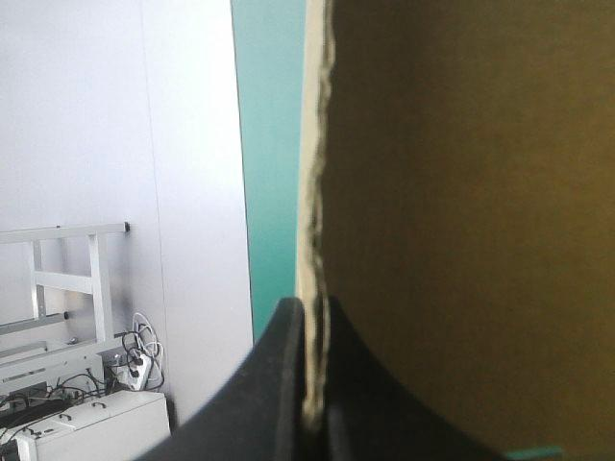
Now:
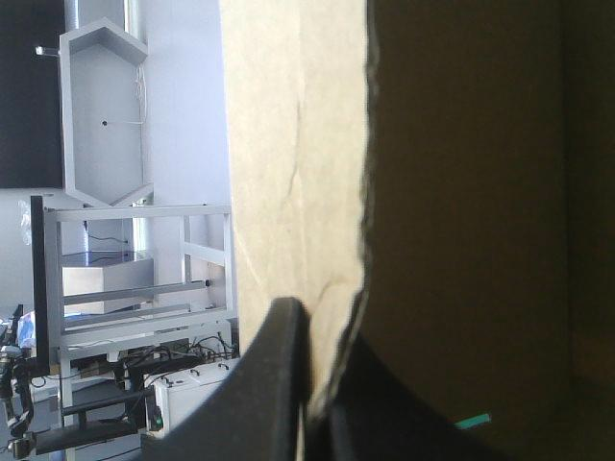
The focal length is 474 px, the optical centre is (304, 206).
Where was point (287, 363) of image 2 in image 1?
on the gripper
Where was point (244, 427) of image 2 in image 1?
on the gripper
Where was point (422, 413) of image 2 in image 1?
on the gripper
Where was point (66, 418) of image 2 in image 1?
out of view
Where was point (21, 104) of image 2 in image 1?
out of view
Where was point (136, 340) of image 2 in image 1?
out of view
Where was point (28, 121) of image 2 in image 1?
out of view
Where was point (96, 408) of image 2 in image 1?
out of view
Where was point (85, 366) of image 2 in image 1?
out of view
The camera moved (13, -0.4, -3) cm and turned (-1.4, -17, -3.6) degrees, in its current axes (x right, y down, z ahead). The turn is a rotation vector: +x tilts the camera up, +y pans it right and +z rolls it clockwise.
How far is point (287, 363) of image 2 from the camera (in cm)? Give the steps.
In image 1: it moves with the camera, so can't triangulate
Estimated depth ≈ 8.5 cm
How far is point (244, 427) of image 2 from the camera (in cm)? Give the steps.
In image 1: it moves with the camera, so can't triangulate
Estimated depth ≈ 6.6 cm
